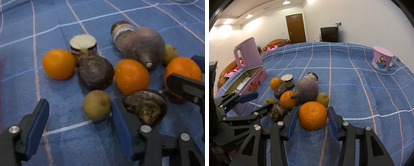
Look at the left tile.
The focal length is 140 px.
**Question:** distance from camera to point 193,99?
**Answer:** 97 mm

**Question:** Tell me the distance between the camera and the small yellow-green fruit seen at 96,105.
**Answer:** 115 mm

**Question:** How far from the camera would you say point 161,41 is?
**Answer:** 142 mm

**Question:** farther from camera: point 125,89 than point 76,165?
**Answer:** yes

**Question:** Which one's nearer, point 86,20 or point 62,72?
**Answer:** point 62,72

